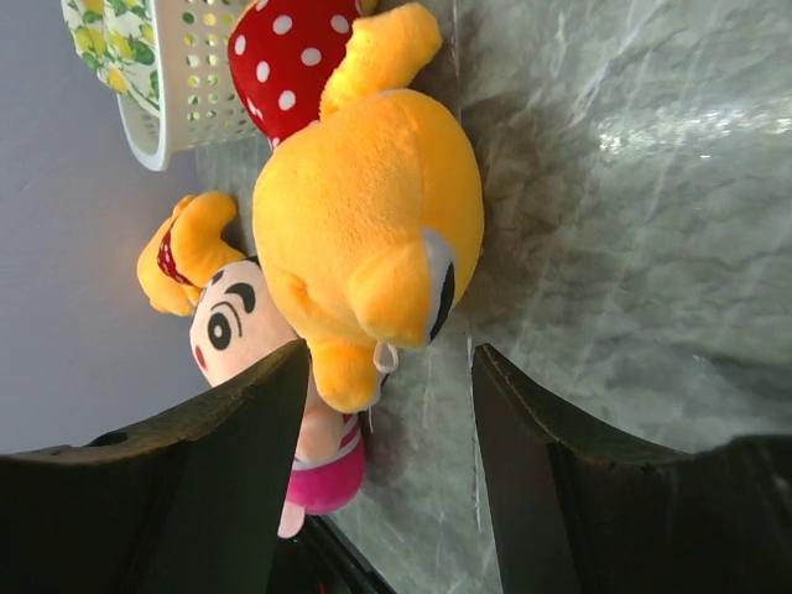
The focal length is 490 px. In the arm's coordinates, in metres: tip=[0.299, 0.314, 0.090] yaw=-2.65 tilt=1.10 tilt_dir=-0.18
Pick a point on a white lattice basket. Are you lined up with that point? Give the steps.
White lattice basket: at (202, 110)
Where the gripper would land, going straight down: (420, 346)
Offset right in the image ≈ -0.235 m
Offset up in the image ≈ 0.087 m
Image right, in the arm's axes = (cos(yaw), sin(yaw)) = (cos(-2.65), sin(-2.65)) = (-0.882, -0.472)
Image up, in the arm's axes = (-sin(yaw), cos(yaw)) = (0.472, -0.882)
Move = offset right * image right + offset up * image up = -0.235 * (-0.882, -0.472) + 0.087 * (0.472, -0.882) = (0.248, 0.034) m
New position = tip + move = (0.299, 0.314) + (0.248, 0.034) = (0.547, 0.348) m
Length of the move = sqrt(0.248^2 + 0.034^2) = 0.250 m
Lined up (within 0.02 m)? 0.250 >= 0.02, so no
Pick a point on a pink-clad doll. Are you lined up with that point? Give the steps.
Pink-clad doll: at (238, 327)
Where the gripper would land, going straight down: (420, 346)
Offset right in the image ≈ -0.141 m
Offset up in the image ≈ -0.032 m (measured parallel to the ground, though from here the point appears above the landing spot)
Image right, in the arm's axes = (cos(yaw), sin(yaw)) = (cos(-2.65), sin(-2.65)) = (-0.882, -0.472)
Image up, in the arm's axes = (-sin(yaw), cos(yaw)) = (0.472, -0.882)
Move = offset right * image right + offset up * image up = -0.141 * (-0.882, -0.472) + (-0.032) * (0.472, -0.882) = (0.109, 0.095) m
New position = tip + move = (0.299, 0.314) + (0.109, 0.095) = (0.408, 0.409) m
Length of the move = sqrt(0.109^2 + 0.095^2) = 0.145 m
Lined up (within 0.02 m)? 0.145 >= 0.02, so no
